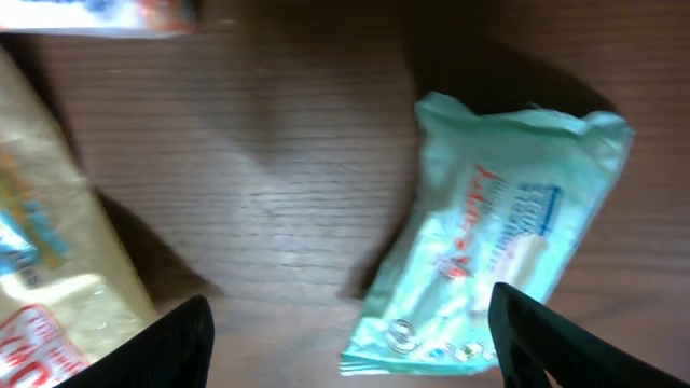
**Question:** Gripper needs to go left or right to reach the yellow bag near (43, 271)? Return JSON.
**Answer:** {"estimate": "left"}

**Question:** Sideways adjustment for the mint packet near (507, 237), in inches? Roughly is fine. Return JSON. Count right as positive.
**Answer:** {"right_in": 2}

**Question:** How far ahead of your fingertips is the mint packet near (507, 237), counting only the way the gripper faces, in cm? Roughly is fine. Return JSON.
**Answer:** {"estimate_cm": 3}

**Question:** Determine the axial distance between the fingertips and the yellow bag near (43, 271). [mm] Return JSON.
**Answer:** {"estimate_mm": 23}

